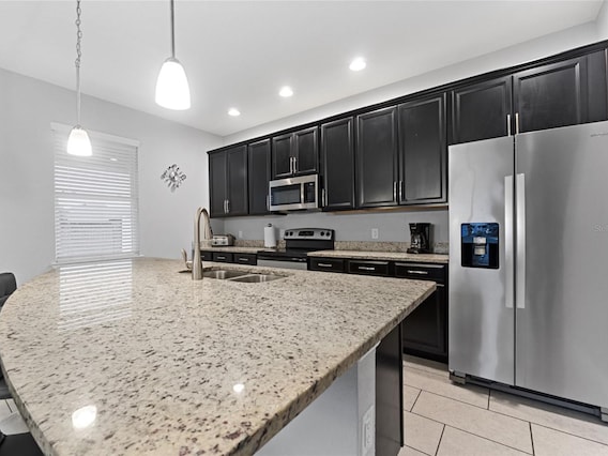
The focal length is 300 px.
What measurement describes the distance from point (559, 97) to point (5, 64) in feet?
15.9

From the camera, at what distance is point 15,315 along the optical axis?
3.14 feet

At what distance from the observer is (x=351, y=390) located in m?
0.95

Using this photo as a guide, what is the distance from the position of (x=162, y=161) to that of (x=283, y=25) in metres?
2.72

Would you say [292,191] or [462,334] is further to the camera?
[292,191]

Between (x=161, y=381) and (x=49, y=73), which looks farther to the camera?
(x=49, y=73)

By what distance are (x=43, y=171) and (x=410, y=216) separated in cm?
401

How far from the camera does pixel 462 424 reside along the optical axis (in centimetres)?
188

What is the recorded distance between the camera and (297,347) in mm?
683

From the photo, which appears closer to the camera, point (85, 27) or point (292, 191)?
point (85, 27)

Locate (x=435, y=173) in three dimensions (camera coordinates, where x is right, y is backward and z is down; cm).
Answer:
(121, -284, -50)

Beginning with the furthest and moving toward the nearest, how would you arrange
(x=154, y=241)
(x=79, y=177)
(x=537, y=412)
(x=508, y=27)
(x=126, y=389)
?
1. (x=154, y=241)
2. (x=79, y=177)
3. (x=508, y=27)
4. (x=537, y=412)
5. (x=126, y=389)

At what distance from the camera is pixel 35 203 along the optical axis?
303cm

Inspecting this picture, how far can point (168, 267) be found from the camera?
2.20 m

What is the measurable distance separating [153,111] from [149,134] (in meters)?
0.31

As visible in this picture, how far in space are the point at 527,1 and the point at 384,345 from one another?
2.66 m

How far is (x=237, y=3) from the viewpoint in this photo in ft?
6.92

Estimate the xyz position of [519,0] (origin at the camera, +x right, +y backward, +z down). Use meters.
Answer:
(1.54, -2.22, -1.63)

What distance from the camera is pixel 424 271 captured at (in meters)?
2.65

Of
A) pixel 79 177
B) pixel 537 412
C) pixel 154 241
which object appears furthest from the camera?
pixel 154 241

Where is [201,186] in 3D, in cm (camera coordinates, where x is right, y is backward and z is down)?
(-170, -484, -68)

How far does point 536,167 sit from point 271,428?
93.2 inches

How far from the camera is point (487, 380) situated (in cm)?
225
